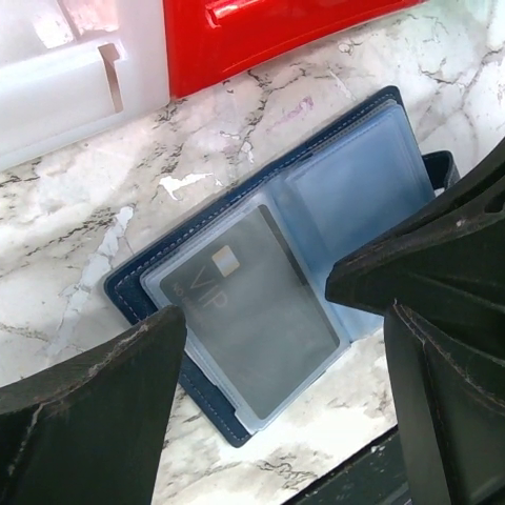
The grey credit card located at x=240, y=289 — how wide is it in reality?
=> 52 millimeters
